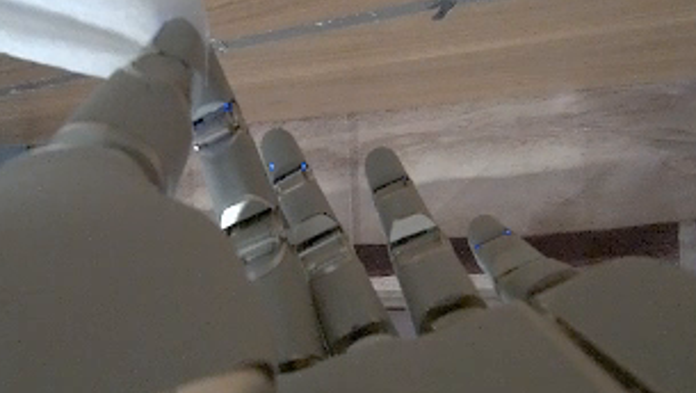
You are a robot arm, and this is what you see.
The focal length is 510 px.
Work out which of pixel (395, 46) and pixel (361, 163) is closer to the camera.
Pixel (395, 46)
For this photo, is pixel (612, 44) or pixel (487, 3) closer to the camera?
Pixel (487, 3)
is the camera less than 300 millimetres away from pixel (379, 277)
Reply YES or NO.
NO
Report the depth value at pixel (594, 156). (in mm) Don't use digits.
Five hundred nineteen millimetres
How far does the camera sit from pixel (685, 74)? (in mm) Don't use digits.
Four hundred eighty-nine millimetres
Measure how far pixel (361, 163) and pixel (685, 74) are from each other. (in mm) Don't use digits.
Three hundred six millimetres
